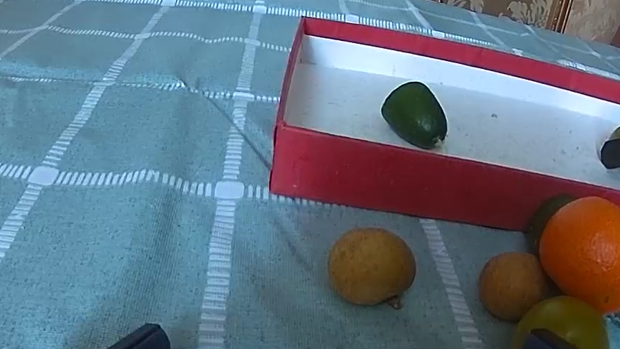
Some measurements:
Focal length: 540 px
[request] Is the 0.061 m finger gap wide enough to fit the yellow-green fruit at pixel <371, 264>?
[reply] Yes.
[request] with the yellow-green fruit at pixel <371, 264> as reference, is the box at pixel <531, 125> up or down in the image
[reply] up
[request] in this photo, which way does the yellow-green fruit at pixel <371, 264> have to slide to end up at the box at pixel <531, 125>: right or left?
[reply] right
[request] Which is it for the yellow-green fruit at pixel <371, 264> to reach the box at pixel <531, 125>: farther from the camera, or closer to it?
[reply] farther
